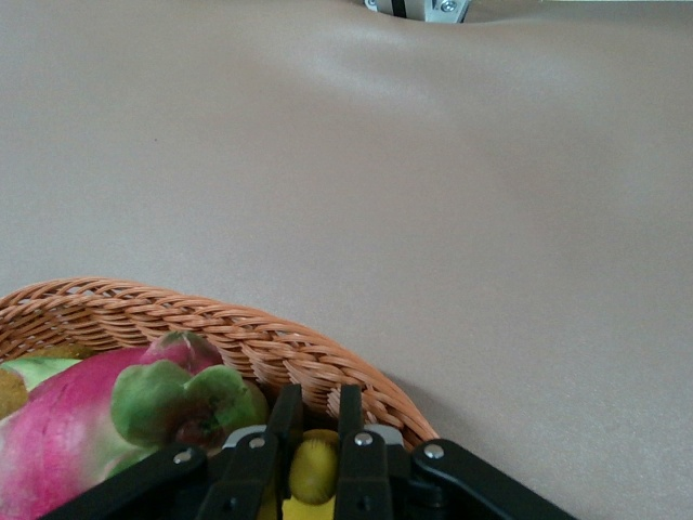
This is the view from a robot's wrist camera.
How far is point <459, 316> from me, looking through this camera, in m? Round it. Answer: ~0.23 m
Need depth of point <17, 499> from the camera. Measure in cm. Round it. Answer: ~14 cm
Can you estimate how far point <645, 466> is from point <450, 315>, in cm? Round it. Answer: ~11 cm
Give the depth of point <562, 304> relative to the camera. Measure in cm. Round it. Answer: ~22 cm
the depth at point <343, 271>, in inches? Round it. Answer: ~10 in
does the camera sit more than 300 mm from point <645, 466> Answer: No
